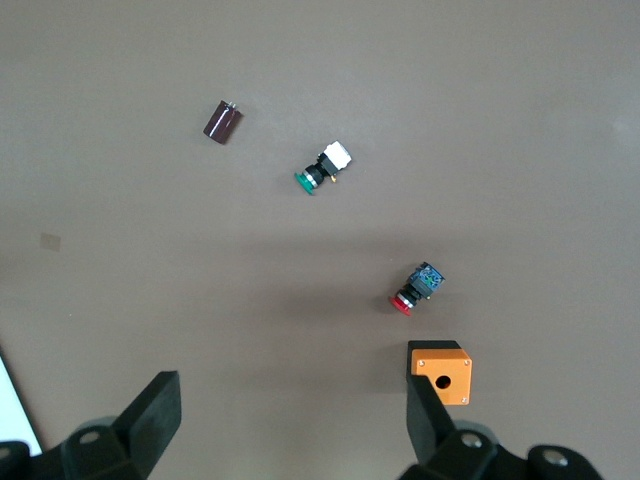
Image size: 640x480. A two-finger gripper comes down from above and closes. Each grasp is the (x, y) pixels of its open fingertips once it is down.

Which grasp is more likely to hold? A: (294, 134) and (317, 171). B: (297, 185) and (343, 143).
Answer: B

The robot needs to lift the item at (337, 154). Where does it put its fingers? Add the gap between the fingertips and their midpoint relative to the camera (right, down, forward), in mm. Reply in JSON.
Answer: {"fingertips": [[311, 153], [337, 186]], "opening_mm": 60, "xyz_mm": [3, -101, 548]}

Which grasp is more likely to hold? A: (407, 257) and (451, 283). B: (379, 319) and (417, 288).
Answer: A

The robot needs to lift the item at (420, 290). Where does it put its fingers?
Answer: [[394, 308], [437, 265]]

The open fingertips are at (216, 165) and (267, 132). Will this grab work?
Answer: No

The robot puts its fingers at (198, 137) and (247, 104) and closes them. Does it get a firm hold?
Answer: Yes

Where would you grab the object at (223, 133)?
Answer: [[209, 113], [240, 133]]

